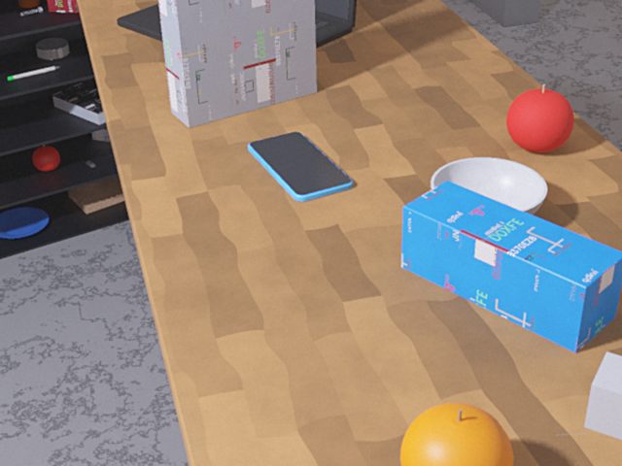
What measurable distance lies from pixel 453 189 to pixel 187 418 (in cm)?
36.1

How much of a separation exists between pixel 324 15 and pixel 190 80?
1.344 ft

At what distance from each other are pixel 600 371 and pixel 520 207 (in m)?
0.323

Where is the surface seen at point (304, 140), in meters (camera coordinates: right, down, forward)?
(-0.008, -0.118, 1.232)

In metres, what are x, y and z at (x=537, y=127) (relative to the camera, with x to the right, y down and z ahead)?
(0.271, -0.126, 1.159)

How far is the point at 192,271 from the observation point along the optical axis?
3.304 feet

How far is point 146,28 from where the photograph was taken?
5.143ft

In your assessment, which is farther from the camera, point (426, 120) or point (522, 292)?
point (426, 120)

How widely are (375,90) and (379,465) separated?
28.13 inches

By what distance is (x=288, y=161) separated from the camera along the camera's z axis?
1185 mm

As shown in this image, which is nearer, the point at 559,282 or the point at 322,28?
the point at 559,282

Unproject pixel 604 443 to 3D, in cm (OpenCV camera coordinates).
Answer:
(23.8, 17.1, 78.7)

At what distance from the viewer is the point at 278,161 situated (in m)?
1.186

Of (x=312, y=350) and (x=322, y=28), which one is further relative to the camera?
(x=322, y=28)

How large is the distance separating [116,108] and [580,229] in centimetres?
65.6

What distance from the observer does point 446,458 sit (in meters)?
0.687

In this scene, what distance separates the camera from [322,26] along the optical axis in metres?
1.555

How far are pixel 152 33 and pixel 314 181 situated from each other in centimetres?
55.3

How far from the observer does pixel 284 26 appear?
129.2cm

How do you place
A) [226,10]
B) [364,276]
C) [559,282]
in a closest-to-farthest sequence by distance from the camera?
[559,282] < [364,276] < [226,10]

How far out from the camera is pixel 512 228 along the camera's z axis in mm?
924

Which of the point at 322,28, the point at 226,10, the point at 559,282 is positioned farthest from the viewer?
the point at 322,28

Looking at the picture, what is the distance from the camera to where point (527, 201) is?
1.079 m
